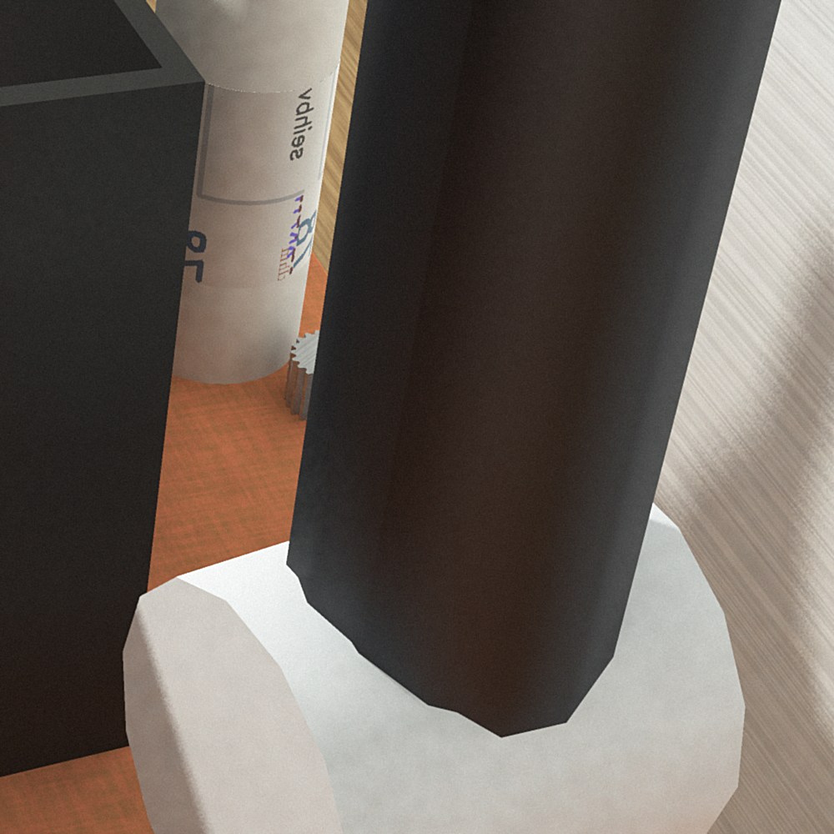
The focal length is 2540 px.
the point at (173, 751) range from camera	562 millimetres
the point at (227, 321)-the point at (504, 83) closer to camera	The point at (504, 83)
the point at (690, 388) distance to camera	1375 millimetres
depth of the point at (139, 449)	649 millimetres
